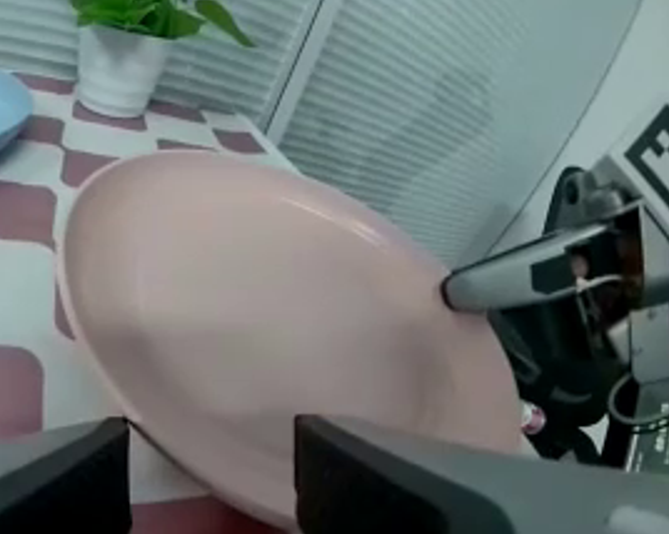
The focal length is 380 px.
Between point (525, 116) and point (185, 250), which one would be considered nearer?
point (185, 250)

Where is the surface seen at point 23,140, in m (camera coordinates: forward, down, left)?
(0.227, -0.104, 0.248)

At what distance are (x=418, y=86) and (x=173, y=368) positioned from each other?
771mm

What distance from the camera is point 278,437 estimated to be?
14.0cm

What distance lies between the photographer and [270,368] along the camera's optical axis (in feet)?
0.52

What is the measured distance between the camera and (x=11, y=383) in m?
0.11

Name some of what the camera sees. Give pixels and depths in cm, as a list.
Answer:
- pink plate (265, 328): 17.3 cm

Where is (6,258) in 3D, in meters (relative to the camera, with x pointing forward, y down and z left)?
(0.147, -0.002, 0.168)

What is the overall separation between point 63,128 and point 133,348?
11.06 inches

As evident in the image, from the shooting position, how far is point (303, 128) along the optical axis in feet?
2.17

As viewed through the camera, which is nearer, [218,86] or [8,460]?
[8,460]

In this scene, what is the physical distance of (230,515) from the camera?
0.13 metres

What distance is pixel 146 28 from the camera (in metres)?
0.30

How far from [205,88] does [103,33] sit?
259mm

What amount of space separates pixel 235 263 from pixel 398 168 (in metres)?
0.75

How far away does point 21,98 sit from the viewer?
214mm

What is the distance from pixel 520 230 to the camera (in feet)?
4.55

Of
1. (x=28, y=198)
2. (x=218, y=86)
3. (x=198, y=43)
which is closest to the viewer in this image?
(x=28, y=198)
